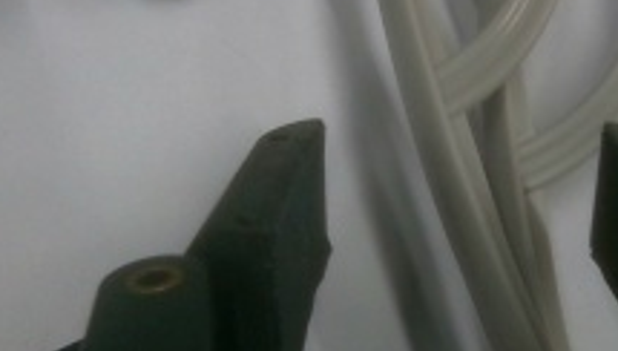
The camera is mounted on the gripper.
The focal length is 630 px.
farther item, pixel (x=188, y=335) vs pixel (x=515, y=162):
pixel (x=515, y=162)
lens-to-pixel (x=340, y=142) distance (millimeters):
126
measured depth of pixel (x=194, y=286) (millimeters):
66
